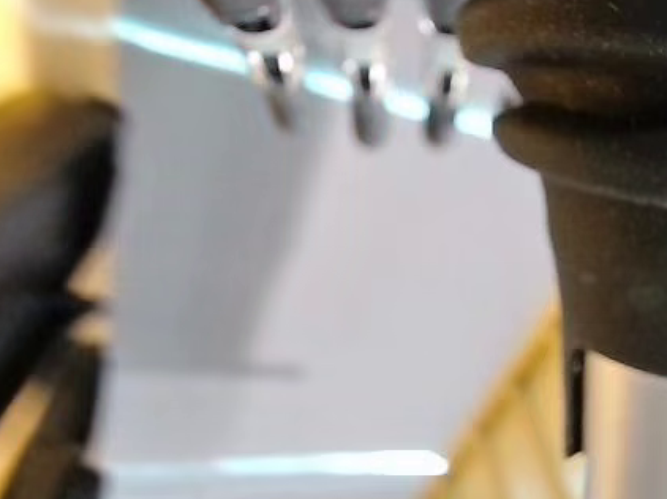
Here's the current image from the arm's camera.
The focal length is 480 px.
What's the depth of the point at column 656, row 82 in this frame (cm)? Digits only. 4.4
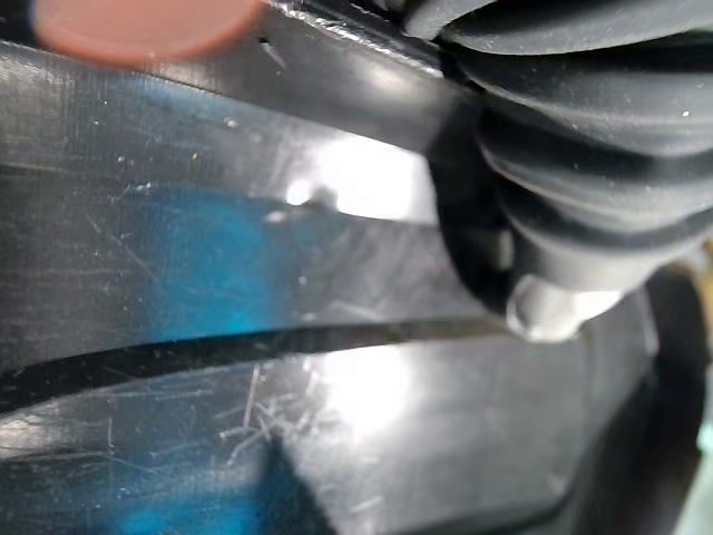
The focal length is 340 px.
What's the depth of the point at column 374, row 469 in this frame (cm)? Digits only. 8.6
